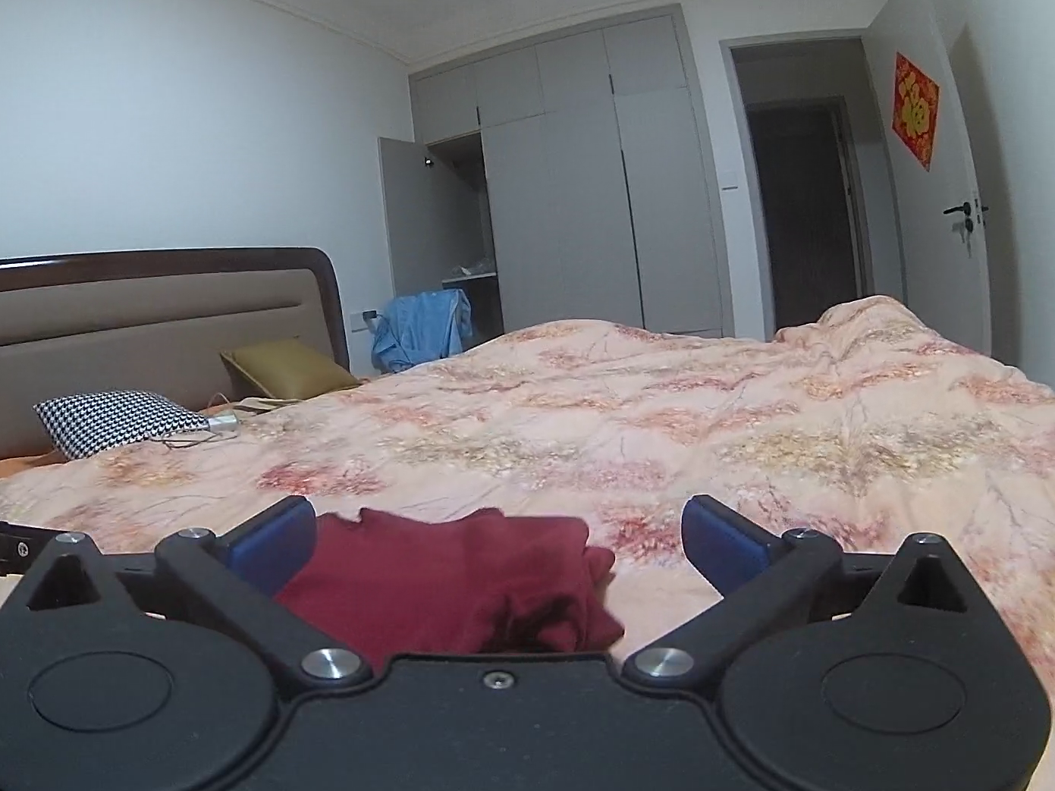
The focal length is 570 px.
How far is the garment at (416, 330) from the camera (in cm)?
312.6
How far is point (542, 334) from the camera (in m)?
1.862
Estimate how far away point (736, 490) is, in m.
0.531
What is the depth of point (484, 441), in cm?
85.8
